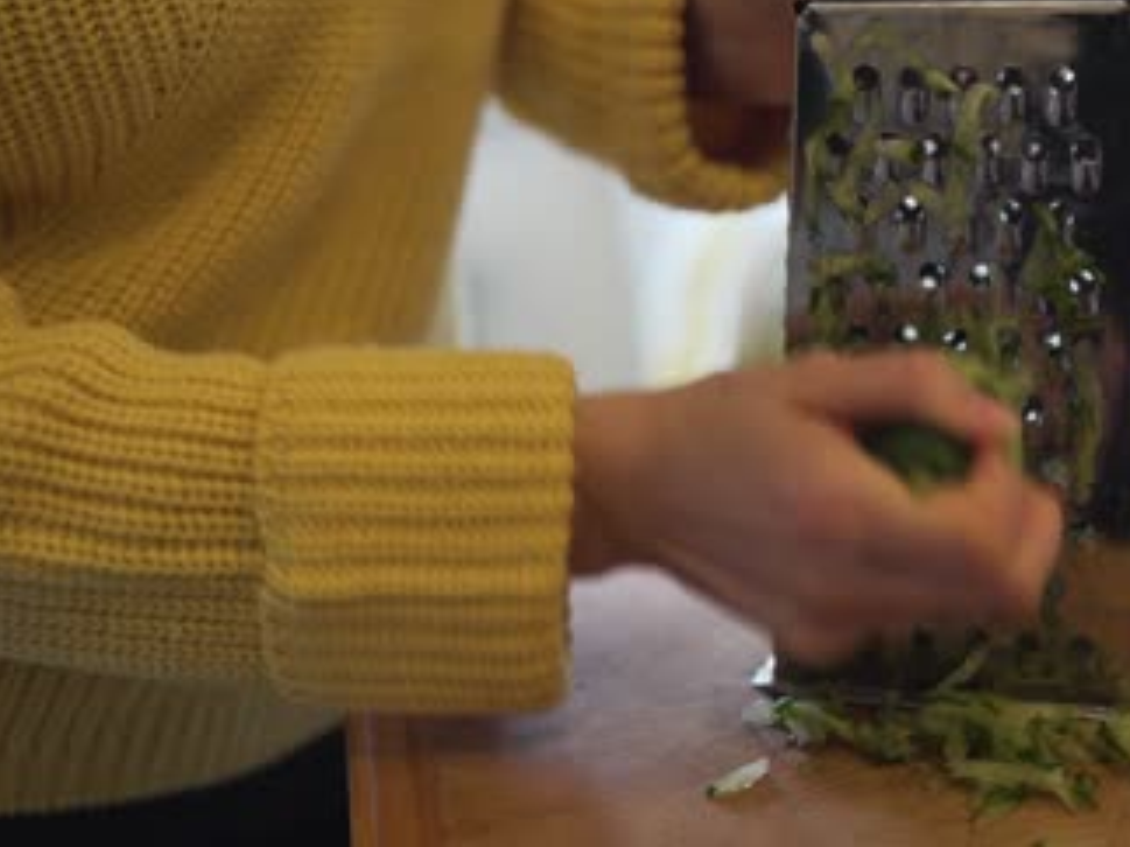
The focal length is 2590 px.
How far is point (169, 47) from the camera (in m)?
0.76
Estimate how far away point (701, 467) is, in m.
0.67
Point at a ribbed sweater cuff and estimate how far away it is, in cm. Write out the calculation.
Location: (418, 530)
Edge pixels: (407, 355), (428, 708)
Span in pixels = √((428 − 407)² + (708 − 355)²) = 354 px
Physical span ≈ 9.5 cm
Distance from the camera = focal length × physical span / span in pixels = 2590 × 9.5 / 354 = 69.5 cm
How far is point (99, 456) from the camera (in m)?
0.69
